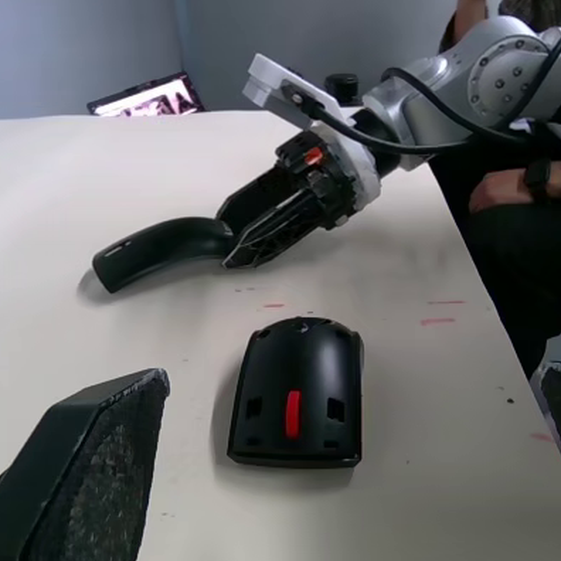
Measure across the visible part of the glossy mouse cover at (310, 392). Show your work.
Actual size ~ 5.7 cm
Opposite edges: (236, 391), (360, 393)
Size in pixels = sqrt((360 - 236)**2 + (393 - 391)**2) = 124 px
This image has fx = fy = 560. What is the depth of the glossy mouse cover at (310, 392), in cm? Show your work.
Depth = focal length * actual size / size in pixels = 560 * 5.7 / 124 = 25.7 cm
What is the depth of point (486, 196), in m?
0.890
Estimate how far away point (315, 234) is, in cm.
42.4
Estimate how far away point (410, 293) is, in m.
0.354
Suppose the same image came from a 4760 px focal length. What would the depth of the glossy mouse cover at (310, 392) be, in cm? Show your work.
Depth = focal length * actual size / size in pixels = 4760 * 5.7 / 124 = 218.8 cm
